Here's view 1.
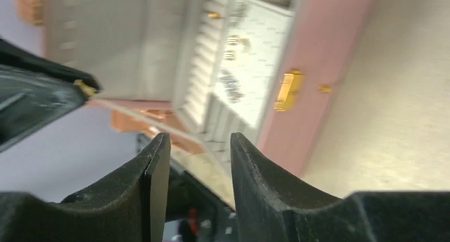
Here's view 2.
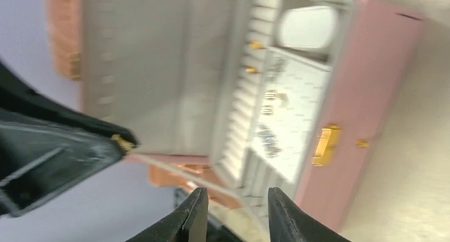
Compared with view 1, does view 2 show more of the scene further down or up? up
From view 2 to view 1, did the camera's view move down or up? down
